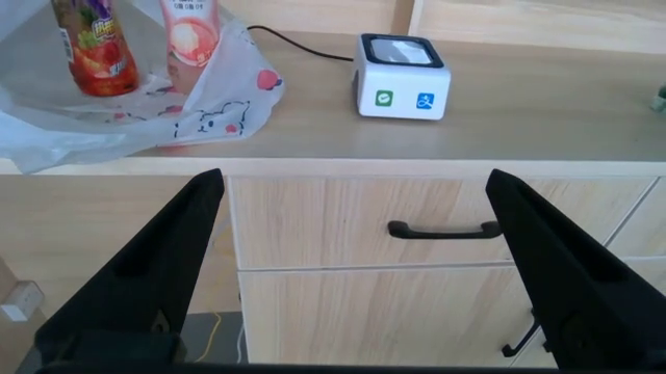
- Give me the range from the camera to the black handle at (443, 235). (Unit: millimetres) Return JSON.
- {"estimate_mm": 367}
